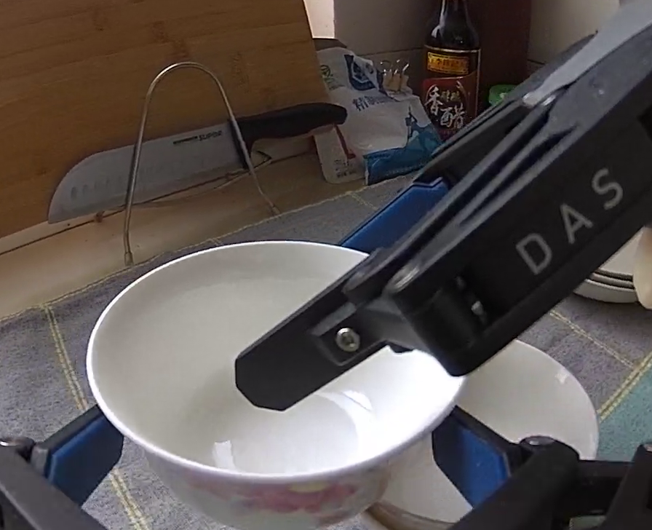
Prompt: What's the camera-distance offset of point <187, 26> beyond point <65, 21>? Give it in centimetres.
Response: Point <187, 26> is 7.0 centimetres farther back.

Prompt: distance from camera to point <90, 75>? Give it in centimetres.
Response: 38.7 centimetres, roughly.

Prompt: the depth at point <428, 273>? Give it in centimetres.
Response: Depth: 7.8 centimetres.

